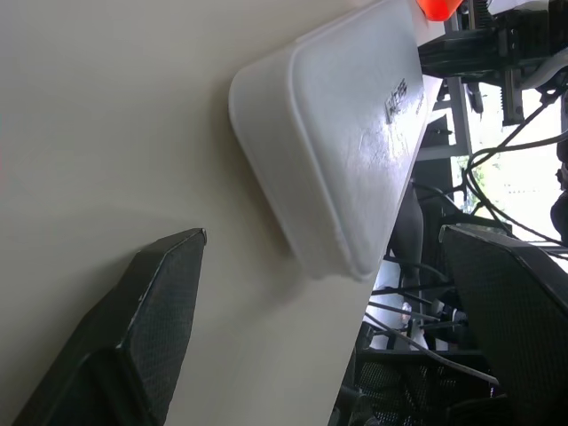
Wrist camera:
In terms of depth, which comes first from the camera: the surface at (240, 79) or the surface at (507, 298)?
The surface at (507, 298).
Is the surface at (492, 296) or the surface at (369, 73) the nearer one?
The surface at (492, 296).
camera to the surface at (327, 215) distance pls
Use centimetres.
10.6 cm.
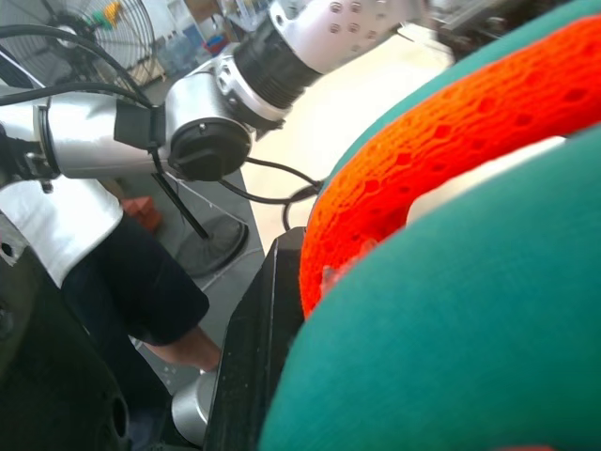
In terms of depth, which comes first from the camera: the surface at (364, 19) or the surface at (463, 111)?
The surface at (463, 111).
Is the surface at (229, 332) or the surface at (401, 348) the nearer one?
The surface at (401, 348).
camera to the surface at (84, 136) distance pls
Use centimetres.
27.3 cm.
